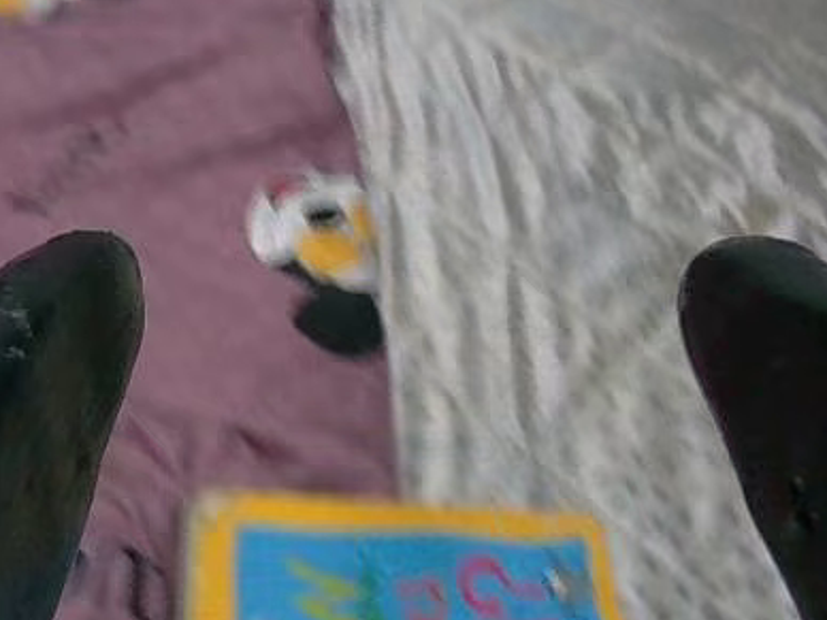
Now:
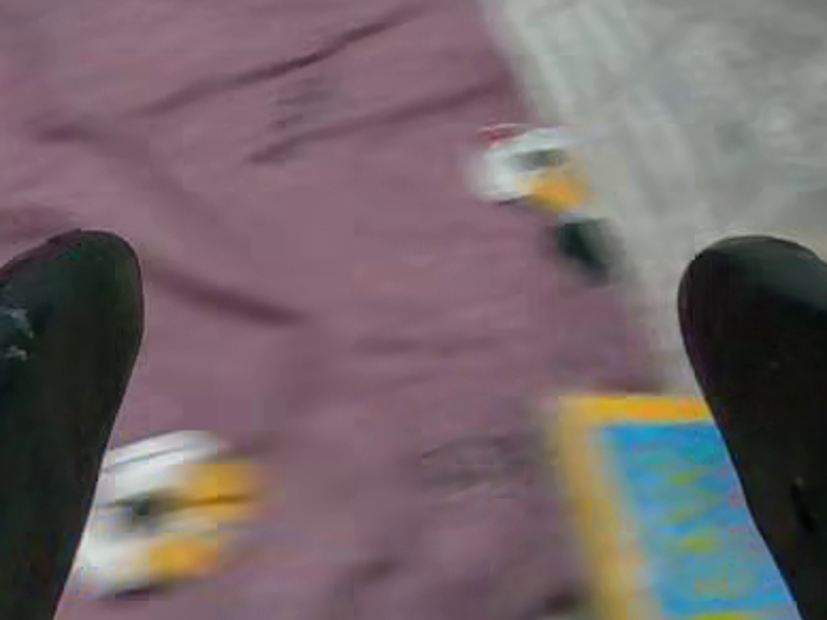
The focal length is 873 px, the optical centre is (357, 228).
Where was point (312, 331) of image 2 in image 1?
out of view
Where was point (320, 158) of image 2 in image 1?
[80, 210]
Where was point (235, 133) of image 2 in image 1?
out of view
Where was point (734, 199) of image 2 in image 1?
[551, 263]
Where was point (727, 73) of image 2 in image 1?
[591, 120]
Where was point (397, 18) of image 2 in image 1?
[217, 58]
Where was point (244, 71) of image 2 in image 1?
[34, 114]
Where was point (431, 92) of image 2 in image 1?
[227, 140]
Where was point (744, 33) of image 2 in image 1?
[627, 75]
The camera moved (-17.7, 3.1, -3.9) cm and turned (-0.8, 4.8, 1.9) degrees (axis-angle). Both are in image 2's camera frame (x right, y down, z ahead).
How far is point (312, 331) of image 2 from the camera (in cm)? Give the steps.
Same point in image 1: out of view, so can't triangulate
Depth ≈ 41.7 cm
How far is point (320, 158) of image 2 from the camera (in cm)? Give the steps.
Same point in image 1: (80, 210)
Lens distortion: small
With the camera's turn undone = (80, 210) rotated by (0.8, -4.8, -1.9) degrees = (-4, 208)
Shift in x = -4 - 320 = -324 px
Pixels from centre = -4 - 357 = -361 px
Depth = (focal length × move right - pixels from centre × move ahead) / shift = (873 × (-17.7) - (-361) × (-3.9)) / (-324) = (-15452.1 - 1407.9) / (-324) = -16860 / (-324) = 52.0 cm
